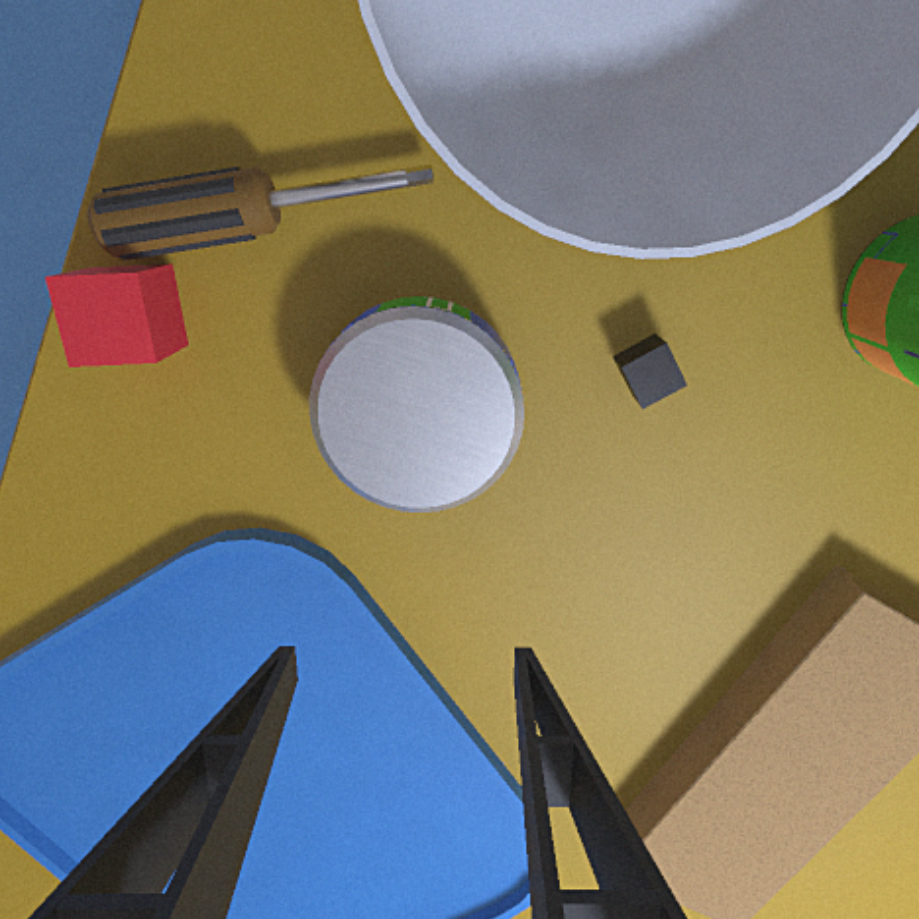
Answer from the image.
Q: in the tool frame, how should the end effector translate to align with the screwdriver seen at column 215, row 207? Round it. You'd go 8 centimetres to the left and 7 centimetres up.
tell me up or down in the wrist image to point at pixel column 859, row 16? Shift up, then it points at pixel column 859, row 16.
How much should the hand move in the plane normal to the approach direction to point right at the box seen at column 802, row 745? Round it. Needs 17 centimetres to the right and 18 centimetres down to point at the box seen at column 802, row 745.
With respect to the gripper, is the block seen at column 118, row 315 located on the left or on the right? For the block seen at column 118, row 315, it's left.
